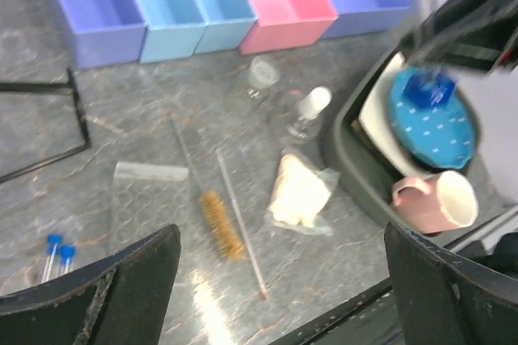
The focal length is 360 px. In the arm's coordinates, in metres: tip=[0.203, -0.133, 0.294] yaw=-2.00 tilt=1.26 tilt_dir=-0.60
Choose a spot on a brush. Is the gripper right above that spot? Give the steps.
Brush: at (229, 243)
Where the gripper would land: (159, 282)
Offset right in the image: about 0.072 m
Offset up in the image: about 0.046 m
Image right, in the arm's axes = (cos(yaw), sin(yaw)) = (cos(-2.00), sin(-2.00)) = (-0.416, -0.909)
Image up, in the arm's axes = (-sin(yaw), cos(yaw)) = (0.909, -0.416)
Move = offset right * image right + offset up * image up = 0.072 * (-0.416, -0.909) + 0.046 * (0.909, -0.416) = (0.012, -0.085) m
New position = tip + move = (0.203, -0.133) + (0.012, -0.085) = (0.215, -0.218) m
Distance to move = sqrt(0.012^2 + (-0.085)^2) = 0.086 m
Lined up (within 0.02 m)? 0.086 >= 0.02, so no
